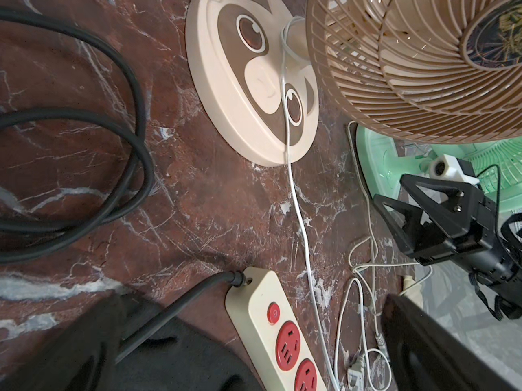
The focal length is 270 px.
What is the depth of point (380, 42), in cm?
19.7
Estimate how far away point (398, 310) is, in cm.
8.6
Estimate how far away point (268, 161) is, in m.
0.302
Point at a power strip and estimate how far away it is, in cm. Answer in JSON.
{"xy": [257, 303], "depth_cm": 23.1}
